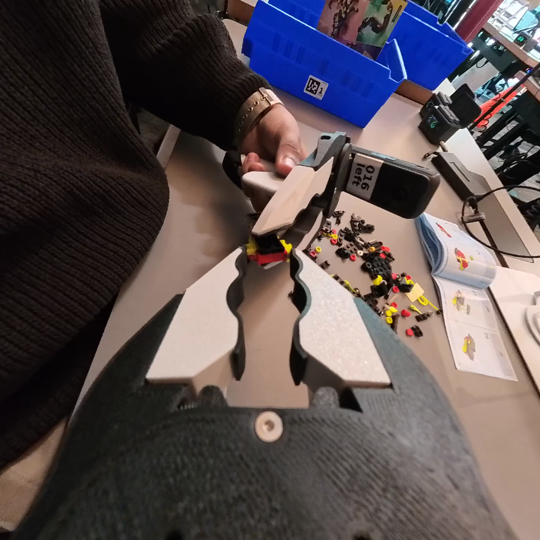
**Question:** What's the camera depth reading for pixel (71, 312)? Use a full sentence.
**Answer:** The range from the camera to pixel (71, 312) is 15.8 cm.

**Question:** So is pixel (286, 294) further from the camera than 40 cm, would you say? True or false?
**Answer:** false

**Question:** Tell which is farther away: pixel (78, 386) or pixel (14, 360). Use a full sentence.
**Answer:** Of the pair pixel (78, 386) and pixel (14, 360), the one farther out is pixel (78, 386).

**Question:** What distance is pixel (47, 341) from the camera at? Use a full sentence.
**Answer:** Along the camera's viewing axis, pixel (47, 341) is 14.8 cm out.

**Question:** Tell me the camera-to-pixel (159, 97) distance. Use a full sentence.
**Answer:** The estimated depth of pixel (159, 97) from the camera is 24.9 cm.

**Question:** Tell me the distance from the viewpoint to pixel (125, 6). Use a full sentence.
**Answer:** Along the camera's viewing axis, pixel (125, 6) is 20.4 cm out.

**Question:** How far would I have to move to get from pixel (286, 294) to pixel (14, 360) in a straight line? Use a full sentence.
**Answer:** Taking depth into account, pixel (286, 294) and pixel (14, 360) are 21.1 cm apart.

